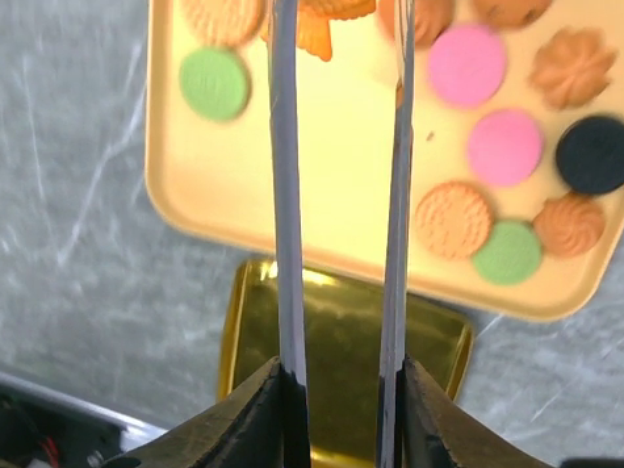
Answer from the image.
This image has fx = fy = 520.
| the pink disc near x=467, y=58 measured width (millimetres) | 44 |
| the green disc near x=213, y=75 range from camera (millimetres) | 316 |
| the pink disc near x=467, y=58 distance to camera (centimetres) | 29.1 |
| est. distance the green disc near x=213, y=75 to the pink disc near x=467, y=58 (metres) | 0.153 |
